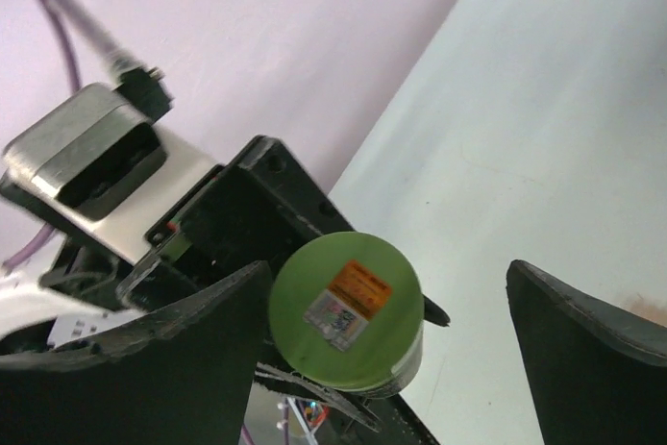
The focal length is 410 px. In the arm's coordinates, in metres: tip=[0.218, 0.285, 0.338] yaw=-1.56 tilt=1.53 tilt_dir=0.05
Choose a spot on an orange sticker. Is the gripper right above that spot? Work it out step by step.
Orange sticker: pixel (350, 300)
Going straight down, the gripper lands at: (389, 270)
Gap right in the image ≈ 0.001 m
Gap up in the image ≈ -0.019 m
Image right, in the arm's axes = (cos(yaw), sin(yaw)) = (cos(-1.56), sin(-1.56)) = (0.011, -1.000)
Image up, in the arm's axes = (-sin(yaw), cos(yaw)) = (1.000, 0.011)
Move = gap right × image right + gap up × image up = 0.001 × (0.011, -1.000) + (-0.019) × (1.000, 0.011) = (-0.019, -0.001) m
Target = tip + move = (0.218, 0.285) + (-0.019, -0.001) = (0.199, 0.284) m
Length of the move = √((-0.019)² + (-0.001)²) = 0.019 m
Lined up (within 0.02 m)? 0.019 < 0.02, so yes
